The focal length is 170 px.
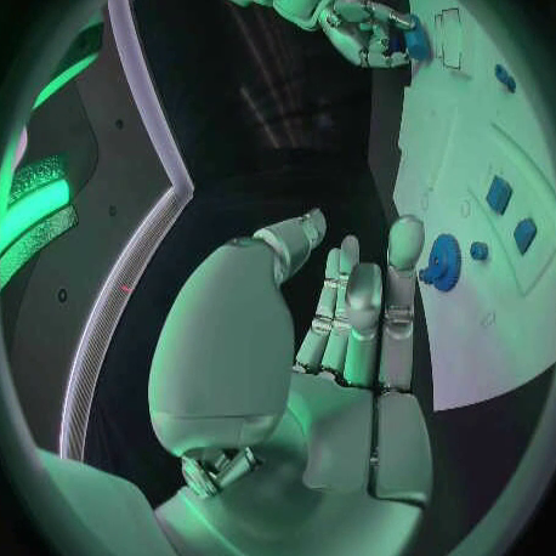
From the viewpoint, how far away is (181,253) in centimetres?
106.3

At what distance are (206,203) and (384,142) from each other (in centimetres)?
129.7

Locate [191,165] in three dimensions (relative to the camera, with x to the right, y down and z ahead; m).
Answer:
(-0.871, -0.891, 1.361)

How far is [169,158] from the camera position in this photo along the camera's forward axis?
1198mm

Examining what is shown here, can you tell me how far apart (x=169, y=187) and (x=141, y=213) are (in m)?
0.331

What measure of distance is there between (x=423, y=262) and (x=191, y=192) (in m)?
1.821

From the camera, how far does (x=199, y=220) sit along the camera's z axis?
3.850 ft

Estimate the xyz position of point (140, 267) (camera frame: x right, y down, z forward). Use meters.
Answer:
(-1.145, -0.067, 1.084)

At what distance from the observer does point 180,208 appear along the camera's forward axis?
136.5cm

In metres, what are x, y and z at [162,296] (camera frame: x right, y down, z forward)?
(-0.772, 0.100, 0.932)

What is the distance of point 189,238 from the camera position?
110.5cm

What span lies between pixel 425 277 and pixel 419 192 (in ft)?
0.416

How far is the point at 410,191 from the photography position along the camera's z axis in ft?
0.794

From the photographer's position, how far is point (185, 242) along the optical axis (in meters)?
1.107

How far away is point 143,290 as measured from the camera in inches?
40.80

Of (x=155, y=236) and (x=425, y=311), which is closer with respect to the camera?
(x=425, y=311)

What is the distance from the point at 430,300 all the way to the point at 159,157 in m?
1.841

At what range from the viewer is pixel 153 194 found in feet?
3.705

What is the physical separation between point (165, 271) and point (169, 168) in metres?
0.827
